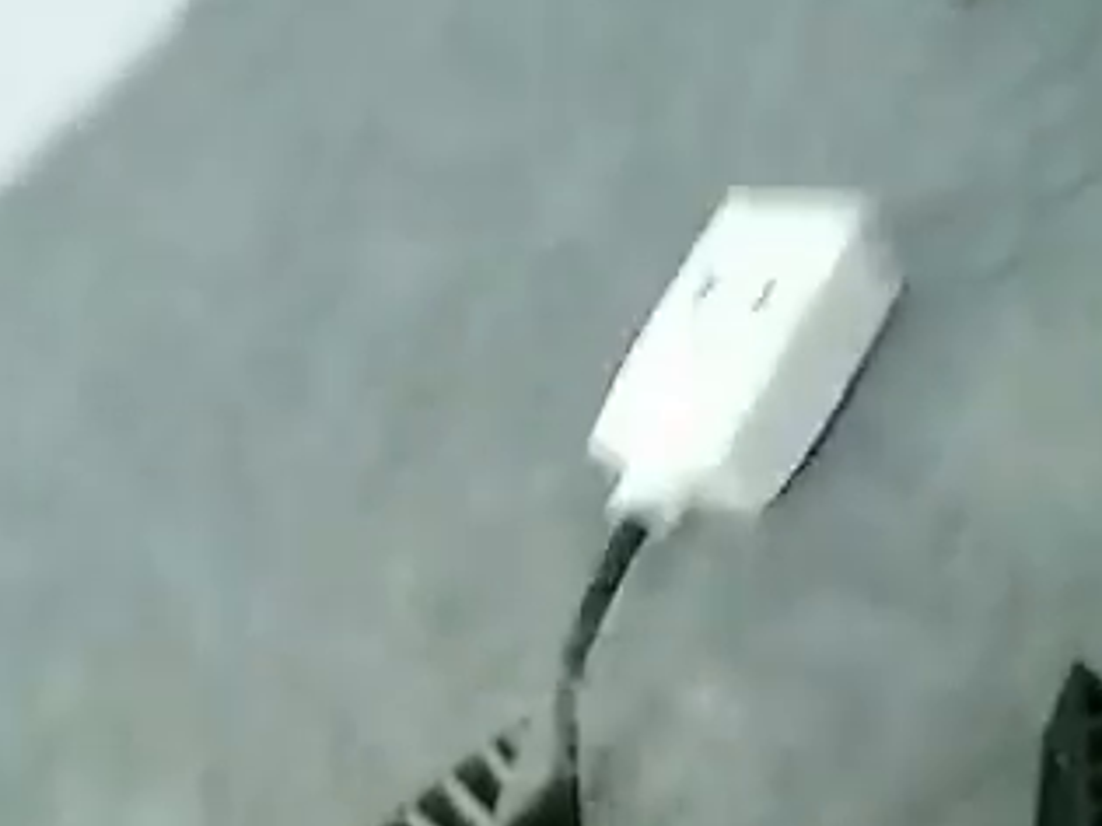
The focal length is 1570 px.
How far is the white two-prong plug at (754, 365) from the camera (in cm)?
25.1
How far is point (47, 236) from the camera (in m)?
0.376
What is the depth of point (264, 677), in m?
0.275
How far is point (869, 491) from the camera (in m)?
0.240
